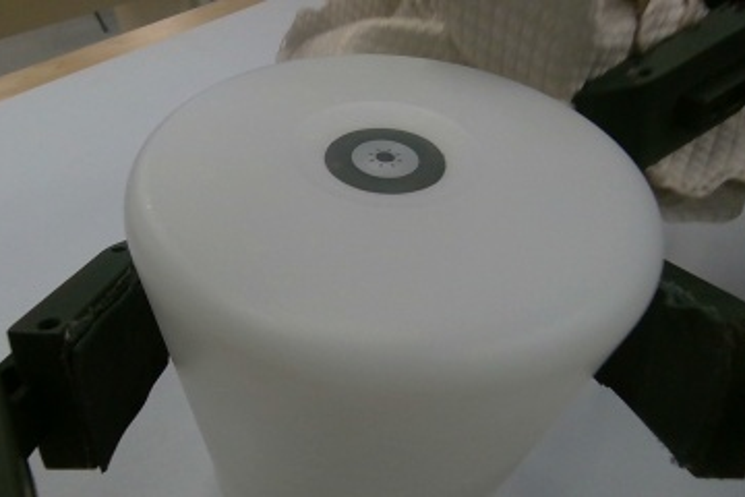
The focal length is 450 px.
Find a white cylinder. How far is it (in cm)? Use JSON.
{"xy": [398, 301], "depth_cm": 5.0}
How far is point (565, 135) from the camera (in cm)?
7.2
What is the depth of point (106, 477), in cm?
15.3
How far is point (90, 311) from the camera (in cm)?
7.0
